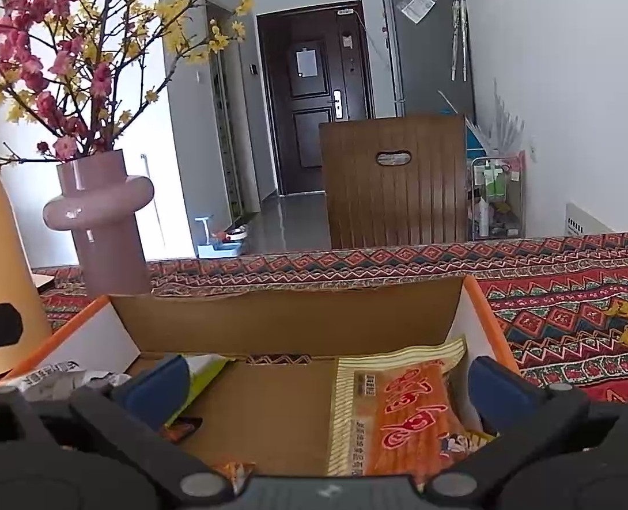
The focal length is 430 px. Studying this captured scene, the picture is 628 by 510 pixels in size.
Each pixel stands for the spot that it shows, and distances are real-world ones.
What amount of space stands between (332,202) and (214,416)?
898 mm

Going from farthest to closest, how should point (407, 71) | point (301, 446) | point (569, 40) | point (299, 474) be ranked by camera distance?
1. point (407, 71)
2. point (569, 40)
3. point (301, 446)
4. point (299, 474)

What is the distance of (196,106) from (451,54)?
6.197 feet

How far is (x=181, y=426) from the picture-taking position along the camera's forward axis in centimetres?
28.4

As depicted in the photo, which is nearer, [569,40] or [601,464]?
[601,464]

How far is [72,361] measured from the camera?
0.305 m

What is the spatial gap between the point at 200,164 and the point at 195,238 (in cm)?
55.9

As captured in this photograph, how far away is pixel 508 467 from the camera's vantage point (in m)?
0.057

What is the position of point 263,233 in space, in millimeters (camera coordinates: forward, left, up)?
(3557, 425, 179)

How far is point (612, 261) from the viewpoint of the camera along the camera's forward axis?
0.461m

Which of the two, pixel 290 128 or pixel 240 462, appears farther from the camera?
pixel 290 128

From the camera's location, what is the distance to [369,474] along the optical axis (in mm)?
172

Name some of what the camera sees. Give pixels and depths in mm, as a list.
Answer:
- green packet (205, 370): 319 mm
- wooden chair (396, 180): 1107 mm

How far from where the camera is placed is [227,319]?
36.2 centimetres

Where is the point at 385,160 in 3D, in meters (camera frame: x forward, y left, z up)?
(1.104, -0.187, 0.250)

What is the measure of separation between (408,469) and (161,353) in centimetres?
28.9

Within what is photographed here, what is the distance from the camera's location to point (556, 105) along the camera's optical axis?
1.313 meters

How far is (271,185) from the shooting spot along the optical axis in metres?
4.667
